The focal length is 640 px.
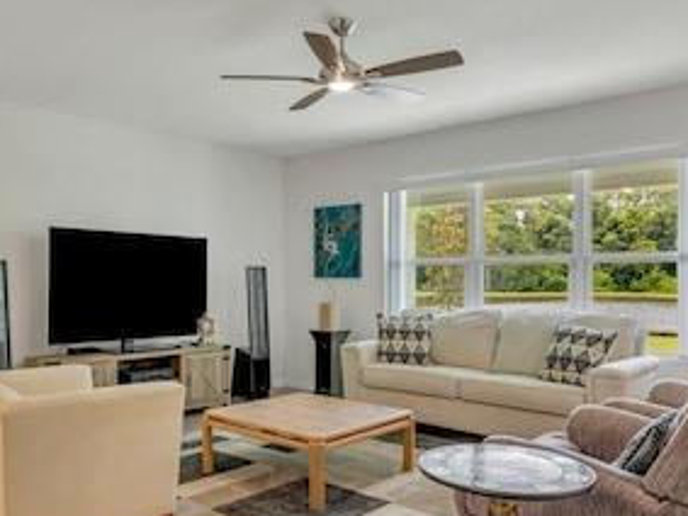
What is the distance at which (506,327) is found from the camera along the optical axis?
528 centimetres

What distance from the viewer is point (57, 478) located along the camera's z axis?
239 centimetres

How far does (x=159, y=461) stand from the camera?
2.75m

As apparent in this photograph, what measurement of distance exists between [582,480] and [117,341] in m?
4.37

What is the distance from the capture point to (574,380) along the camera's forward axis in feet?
15.0

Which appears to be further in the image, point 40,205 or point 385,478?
point 40,205

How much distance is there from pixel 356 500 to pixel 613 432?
4.84ft

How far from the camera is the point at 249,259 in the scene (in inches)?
270

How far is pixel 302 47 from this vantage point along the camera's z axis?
3.83m

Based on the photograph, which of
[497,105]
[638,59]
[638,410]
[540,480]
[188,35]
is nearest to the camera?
[540,480]

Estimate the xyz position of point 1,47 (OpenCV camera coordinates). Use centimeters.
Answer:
(-208, -127, 372)

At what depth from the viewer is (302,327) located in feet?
23.6

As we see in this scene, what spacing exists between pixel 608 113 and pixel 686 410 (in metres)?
3.73

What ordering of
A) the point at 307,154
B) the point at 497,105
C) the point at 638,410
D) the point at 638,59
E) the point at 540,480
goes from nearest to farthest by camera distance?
1. the point at 540,480
2. the point at 638,410
3. the point at 638,59
4. the point at 497,105
5. the point at 307,154

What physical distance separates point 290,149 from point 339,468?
3.77 meters

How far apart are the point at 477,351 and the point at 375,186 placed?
2136 millimetres

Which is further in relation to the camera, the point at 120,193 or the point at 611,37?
the point at 120,193

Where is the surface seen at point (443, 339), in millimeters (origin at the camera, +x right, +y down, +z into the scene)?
(788, 687, 5459)

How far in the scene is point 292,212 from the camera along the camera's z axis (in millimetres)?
7286

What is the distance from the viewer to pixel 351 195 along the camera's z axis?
22.4ft

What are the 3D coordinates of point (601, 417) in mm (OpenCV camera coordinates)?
(1009, 644, 2696)

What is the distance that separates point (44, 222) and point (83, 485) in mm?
3151

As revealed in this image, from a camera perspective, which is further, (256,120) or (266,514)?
(256,120)
